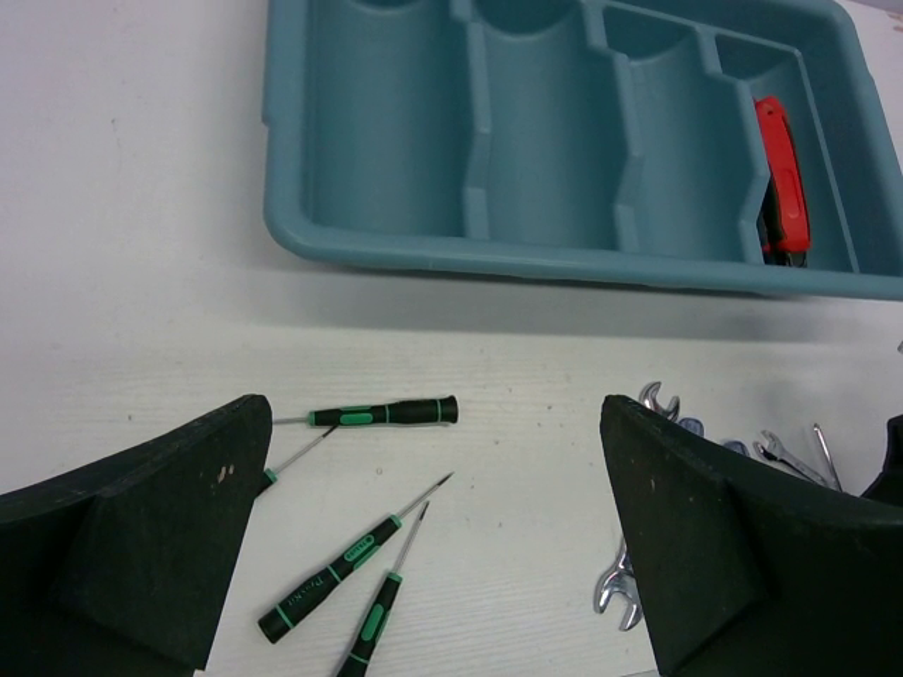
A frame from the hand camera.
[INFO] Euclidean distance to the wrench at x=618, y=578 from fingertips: 307 mm
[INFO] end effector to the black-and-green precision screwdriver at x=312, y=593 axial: 9 mm
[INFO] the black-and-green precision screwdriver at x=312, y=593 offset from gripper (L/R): 77 mm left
